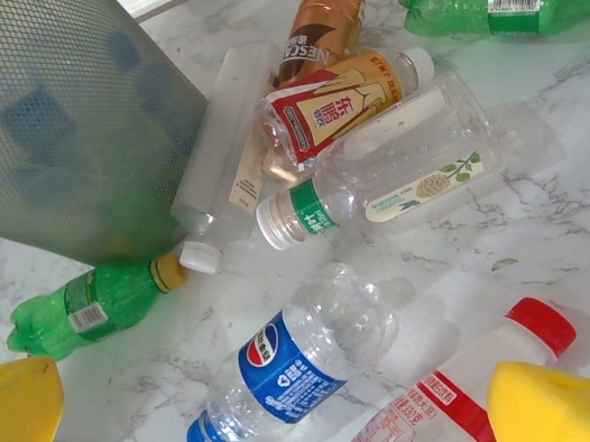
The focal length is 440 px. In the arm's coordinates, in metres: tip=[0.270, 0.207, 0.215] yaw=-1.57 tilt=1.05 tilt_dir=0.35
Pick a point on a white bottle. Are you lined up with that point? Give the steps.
White bottle: at (433, 433)
Going straight down, the gripper lands at: (443, 430)
Offset right in the image: about -0.005 m
Offset up in the image: about -0.001 m
Image right, in the arm's axes = (cos(yaw), sin(yaw)) = (cos(-1.57), sin(-1.57)) = (0.001, -1.000)
Image up, in the arm's axes = (-sin(yaw), cos(yaw)) = (1.000, 0.001)
Move = offset right * image right + offset up * image up = -0.005 * (0.001, -1.000) + (-0.001) * (1.000, 0.001) = (-0.001, 0.005) m
Goal = tip + move = (0.270, 0.207) + (-0.001, 0.005) = (0.269, 0.212) m
Length of the move = sqrt((-0.001)^2 + 0.005^2) = 0.005 m
Lined up (within 0.02 m)? 0.005 < 0.02, so yes
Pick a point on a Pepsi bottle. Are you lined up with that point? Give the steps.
Pepsi bottle: at (335, 328)
Going straight down, the gripper lands at: (443, 430)
Offset right in the image: about -0.045 m
Offset up in the image: about 0.052 m
Image right, in the arm's axes = (cos(yaw), sin(yaw)) = (cos(-1.57), sin(-1.57)) = (0.001, -1.000)
Image up, in the arm's axes = (-sin(yaw), cos(yaw)) = (1.000, 0.001)
Move = offset right * image right + offset up * image up = -0.045 * (0.001, -1.000) + 0.052 * (1.000, 0.001) = (0.052, 0.045) m
Goal = tip + move = (0.270, 0.207) + (0.052, 0.045) = (0.322, 0.252) m
Length of the move = sqrt(0.052^2 + 0.045^2) = 0.069 m
Lined up (within 0.02 m)? 0.069 >= 0.02, so no
